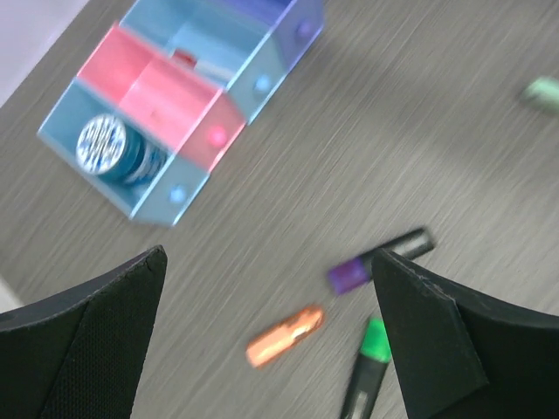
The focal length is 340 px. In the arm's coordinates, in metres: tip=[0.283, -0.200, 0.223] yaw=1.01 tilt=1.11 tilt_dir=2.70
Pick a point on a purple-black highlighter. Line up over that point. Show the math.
Purple-black highlighter: at (346, 277)
Where the gripper would land: (323, 273)
Error right in the image ≈ 0.023 m
Error up in the image ≈ -0.005 m
Image right, in the arm's axes = (cos(yaw), sin(yaw)) = (cos(1.01), sin(1.01)) = (0.532, 0.847)
Image up, in the arm's axes = (-sin(yaw), cos(yaw)) = (-0.847, 0.532)
Move = error right × image right + error up × image up = 0.023 × (0.532, 0.847) + (-0.005) × (-0.847, 0.532) = (0.016, 0.017) m
Target = tip + move = (0.283, -0.200) + (0.016, 0.017) = (0.299, -0.183) m
Length of the move = √(0.016² + 0.017²) = 0.023 m
Lined up already (within 0.02 m)? 0.023 ≥ 0.02, so no
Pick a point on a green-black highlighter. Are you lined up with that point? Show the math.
Green-black highlighter: at (373, 357)
Where the gripper would land: (323, 273)
Error right in the image ≈ 0.044 m
Error up in the image ≈ -0.076 m
Image right, in the arm's axes = (cos(yaw), sin(yaw)) = (cos(1.01), sin(1.01)) = (0.532, 0.847)
Image up, in the arm's axes = (-sin(yaw), cos(yaw)) = (-0.847, 0.532)
Move = error right × image right + error up × image up = 0.044 × (0.532, 0.847) + (-0.076) × (-0.847, 0.532) = (0.088, -0.003) m
Target = tip + move = (0.283, -0.200) + (0.088, -0.003) = (0.371, -0.203) m
Length of the move = √(0.088² + (-0.003)²) = 0.088 m
Lined up (within 0.02 m)? 0.088 ≥ 0.02, so no
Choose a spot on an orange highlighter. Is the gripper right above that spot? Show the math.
Orange highlighter: at (276, 340)
Where the gripper would land: (323, 273)
Error right in the image ≈ -0.046 m
Error up in the image ≈ -0.064 m
Image right, in the arm's axes = (cos(yaw), sin(yaw)) = (cos(1.01), sin(1.01)) = (0.532, 0.847)
Image up, in the arm's axes = (-sin(yaw), cos(yaw)) = (-0.847, 0.532)
Move = error right × image right + error up × image up = -0.046 × (0.532, 0.847) + (-0.064) × (-0.847, 0.532) = (0.030, -0.073) m
Target = tip + move = (0.283, -0.200) + (0.030, -0.073) = (0.313, -0.273) m
Length of the move = √(0.030² + (-0.073)²) = 0.079 m
Lined up (within 0.02 m)? 0.079 ≥ 0.02, so no
